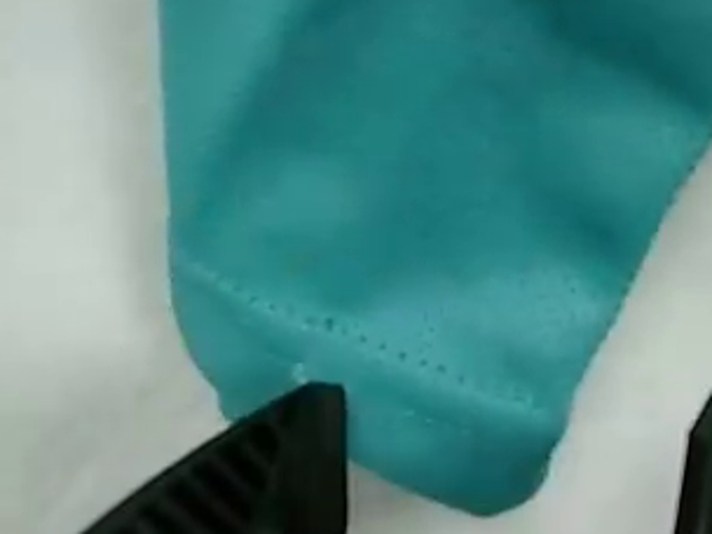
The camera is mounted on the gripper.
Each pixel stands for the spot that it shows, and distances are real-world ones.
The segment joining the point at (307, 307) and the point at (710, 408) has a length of 5.2 cm.
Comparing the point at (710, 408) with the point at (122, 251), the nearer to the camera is the point at (710, 408).
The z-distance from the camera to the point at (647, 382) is 15.4 cm.
